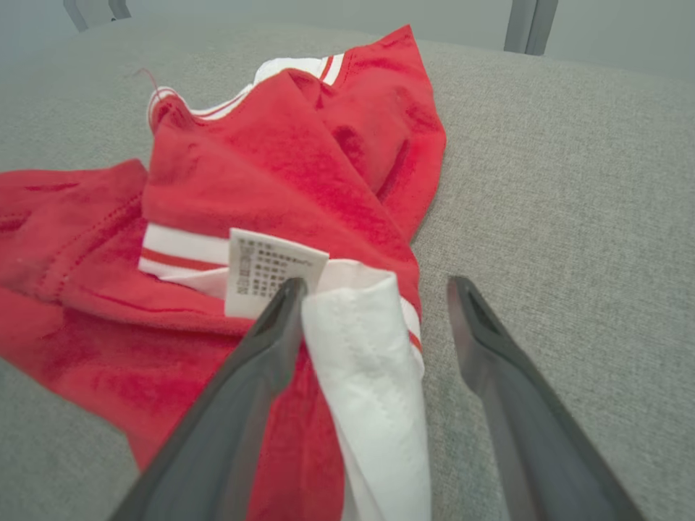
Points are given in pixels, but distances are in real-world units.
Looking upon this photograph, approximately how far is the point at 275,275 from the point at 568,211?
0.151 meters

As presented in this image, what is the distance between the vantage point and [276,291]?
106mm

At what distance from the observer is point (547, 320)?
0.141 m

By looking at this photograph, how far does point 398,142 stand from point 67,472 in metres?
0.207

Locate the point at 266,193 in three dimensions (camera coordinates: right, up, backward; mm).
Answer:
(-27, 22, -121)

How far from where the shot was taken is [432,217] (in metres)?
0.180

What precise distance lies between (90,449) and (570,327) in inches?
8.06

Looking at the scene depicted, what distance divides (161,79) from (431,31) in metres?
0.483

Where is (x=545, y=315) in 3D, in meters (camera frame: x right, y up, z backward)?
(0.081, -0.023, -0.143)

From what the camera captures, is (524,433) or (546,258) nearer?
(524,433)

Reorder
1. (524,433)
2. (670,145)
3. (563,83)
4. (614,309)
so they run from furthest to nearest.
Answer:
(563,83) > (670,145) > (614,309) > (524,433)

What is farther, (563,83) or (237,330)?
(563,83)

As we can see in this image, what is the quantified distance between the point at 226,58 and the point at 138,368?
322 mm

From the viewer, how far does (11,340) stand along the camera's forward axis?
120mm

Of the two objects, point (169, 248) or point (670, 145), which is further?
point (670, 145)

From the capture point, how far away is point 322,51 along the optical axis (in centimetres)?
32.9

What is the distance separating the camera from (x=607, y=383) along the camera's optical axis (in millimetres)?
125

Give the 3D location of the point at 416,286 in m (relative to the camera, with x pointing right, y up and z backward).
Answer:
(0.027, -0.010, -0.137)

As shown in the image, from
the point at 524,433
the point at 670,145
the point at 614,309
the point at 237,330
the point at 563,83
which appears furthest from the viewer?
the point at 563,83

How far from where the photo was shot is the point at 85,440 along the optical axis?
152mm

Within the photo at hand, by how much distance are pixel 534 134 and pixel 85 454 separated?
0.284 meters

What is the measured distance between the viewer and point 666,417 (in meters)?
0.116

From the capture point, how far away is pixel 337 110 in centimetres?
16.3
